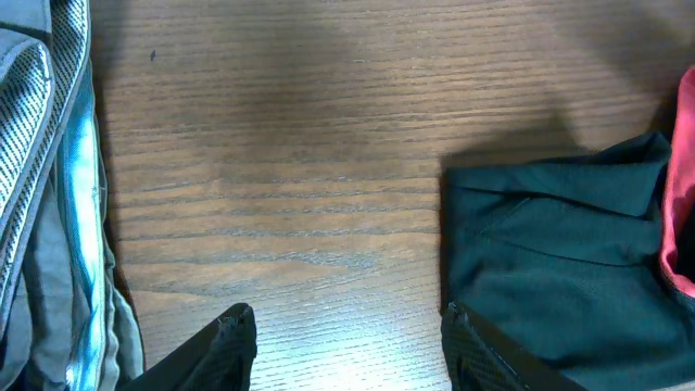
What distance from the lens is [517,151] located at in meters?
0.248

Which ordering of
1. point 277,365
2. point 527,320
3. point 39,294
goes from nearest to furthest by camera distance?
1. point 39,294
2. point 277,365
3. point 527,320

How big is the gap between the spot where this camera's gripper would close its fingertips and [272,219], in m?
0.136

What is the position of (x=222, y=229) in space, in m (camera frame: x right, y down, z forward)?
(-0.079, 0.021, 0.216)

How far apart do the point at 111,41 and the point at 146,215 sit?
0.110 m

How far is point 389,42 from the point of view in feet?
0.791

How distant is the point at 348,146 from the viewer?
231mm

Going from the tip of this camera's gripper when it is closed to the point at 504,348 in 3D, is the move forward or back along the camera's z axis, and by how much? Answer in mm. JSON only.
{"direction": "back", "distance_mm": 28}

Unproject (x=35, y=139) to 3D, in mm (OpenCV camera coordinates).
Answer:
(-143, -26, 158)

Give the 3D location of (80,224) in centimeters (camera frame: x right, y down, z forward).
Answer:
(-14.3, 1.5, 18.5)

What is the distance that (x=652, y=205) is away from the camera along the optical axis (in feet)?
0.826

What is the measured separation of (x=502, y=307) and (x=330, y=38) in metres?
0.213

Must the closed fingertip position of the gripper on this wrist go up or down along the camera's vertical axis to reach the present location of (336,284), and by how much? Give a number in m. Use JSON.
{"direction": "down", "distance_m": 0.022}

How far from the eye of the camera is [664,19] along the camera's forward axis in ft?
0.897

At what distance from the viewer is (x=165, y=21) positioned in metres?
0.221

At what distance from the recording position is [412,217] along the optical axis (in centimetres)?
23.3

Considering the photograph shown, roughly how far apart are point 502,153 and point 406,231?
0.088m

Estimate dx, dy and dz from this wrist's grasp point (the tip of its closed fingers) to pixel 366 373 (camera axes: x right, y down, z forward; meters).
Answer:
(0.011, 0.078, 0.126)

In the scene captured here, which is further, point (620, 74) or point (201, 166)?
point (620, 74)

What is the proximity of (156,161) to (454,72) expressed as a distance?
204 millimetres

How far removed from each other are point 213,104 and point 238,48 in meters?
0.041

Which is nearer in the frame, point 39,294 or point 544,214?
point 39,294

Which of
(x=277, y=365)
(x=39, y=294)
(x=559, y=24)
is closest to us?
(x=39, y=294)

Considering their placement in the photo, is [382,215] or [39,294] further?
[382,215]

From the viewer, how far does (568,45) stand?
260 millimetres

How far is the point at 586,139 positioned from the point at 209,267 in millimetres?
276

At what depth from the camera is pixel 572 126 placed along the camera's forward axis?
0.255 m
